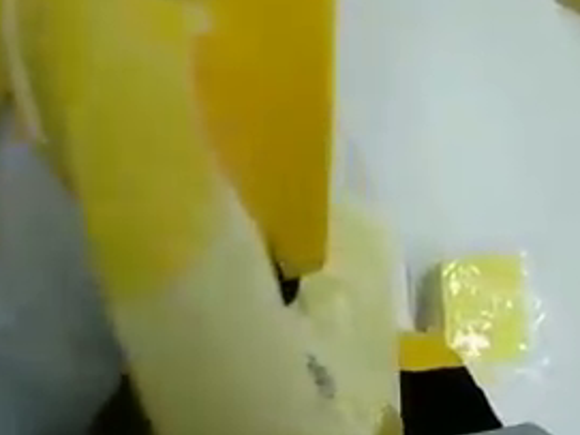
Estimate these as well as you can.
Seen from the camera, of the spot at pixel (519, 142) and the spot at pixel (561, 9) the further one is the spot at pixel (561, 9).
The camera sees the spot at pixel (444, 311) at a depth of 33 centimeters.
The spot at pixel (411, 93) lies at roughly 47 centimeters from the camera.
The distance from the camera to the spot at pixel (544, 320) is 35 centimeters.
